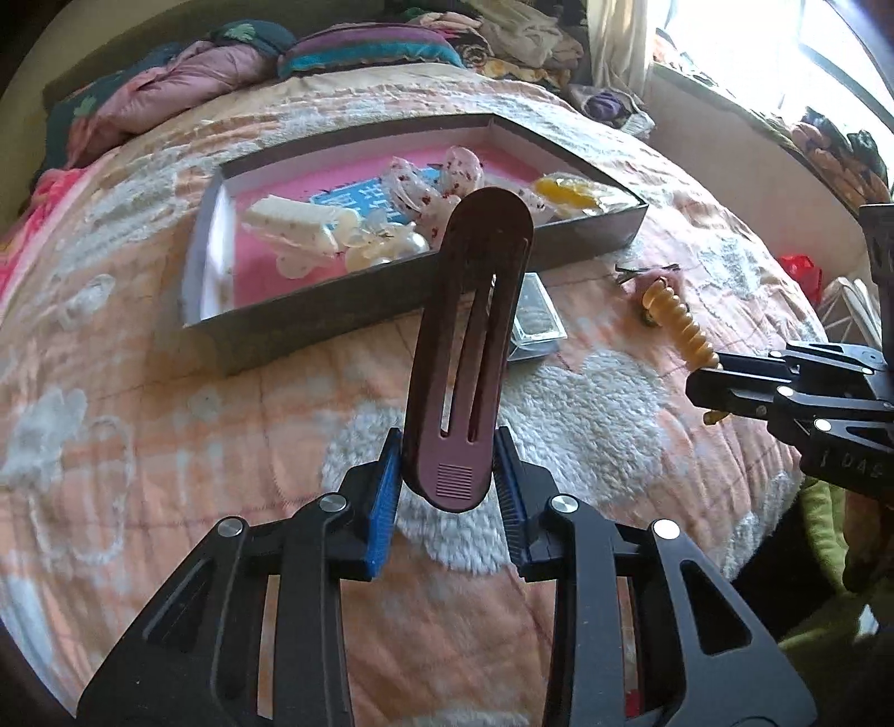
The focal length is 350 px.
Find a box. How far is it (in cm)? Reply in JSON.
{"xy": [313, 312], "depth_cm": 14.7}
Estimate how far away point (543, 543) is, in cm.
6.8
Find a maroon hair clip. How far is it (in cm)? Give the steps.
Location: (466, 346)
Edge pixels: (417, 340), (508, 356)
Apparent size = √((508 − 417)² + (356 − 340)²) = 92 px
Real size ≈ 3.1 cm
Distance = focal length × real size / apparent size = 350 × 3.1 / 92 = 11.8 cm
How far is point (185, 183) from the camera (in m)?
0.276
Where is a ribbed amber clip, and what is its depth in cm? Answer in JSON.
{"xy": [679, 324], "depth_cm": 13.4}
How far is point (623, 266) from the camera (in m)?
0.222
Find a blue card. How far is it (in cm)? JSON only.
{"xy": [358, 199], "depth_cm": 24.2}
